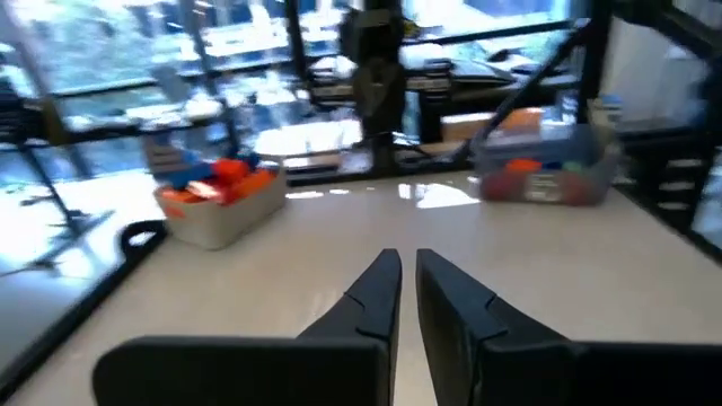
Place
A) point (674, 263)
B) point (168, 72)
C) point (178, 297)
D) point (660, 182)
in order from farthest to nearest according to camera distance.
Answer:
point (168, 72)
point (660, 182)
point (178, 297)
point (674, 263)

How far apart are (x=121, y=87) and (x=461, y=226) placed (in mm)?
3480

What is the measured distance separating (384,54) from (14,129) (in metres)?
2.191

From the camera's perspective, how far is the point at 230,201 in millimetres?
538

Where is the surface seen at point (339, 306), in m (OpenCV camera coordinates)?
(-0.005, 0.019, 0.072)

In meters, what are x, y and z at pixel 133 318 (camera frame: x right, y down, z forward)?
(-0.271, 0.131, 0.426)

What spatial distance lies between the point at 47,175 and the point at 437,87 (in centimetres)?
281.6

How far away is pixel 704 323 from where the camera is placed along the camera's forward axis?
317 mm

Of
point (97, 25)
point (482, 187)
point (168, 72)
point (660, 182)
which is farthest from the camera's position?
point (97, 25)

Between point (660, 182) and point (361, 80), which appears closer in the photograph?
point (361, 80)

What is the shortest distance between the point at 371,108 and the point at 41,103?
2.072 m

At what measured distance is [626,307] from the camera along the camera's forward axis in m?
0.343

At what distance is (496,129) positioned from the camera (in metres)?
0.653

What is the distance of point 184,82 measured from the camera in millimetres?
2565

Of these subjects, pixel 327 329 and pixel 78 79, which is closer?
pixel 327 329

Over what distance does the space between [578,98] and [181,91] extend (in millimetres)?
2651

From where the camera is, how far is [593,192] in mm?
495

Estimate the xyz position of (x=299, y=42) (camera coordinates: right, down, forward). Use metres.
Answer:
(-0.169, -0.432, 0.952)

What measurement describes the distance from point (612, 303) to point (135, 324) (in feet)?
1.664

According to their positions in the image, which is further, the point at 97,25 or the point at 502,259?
the point at 97,25

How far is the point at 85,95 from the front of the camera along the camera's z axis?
302.8cm

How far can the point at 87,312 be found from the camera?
1.436 ft

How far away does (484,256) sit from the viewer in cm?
44.2
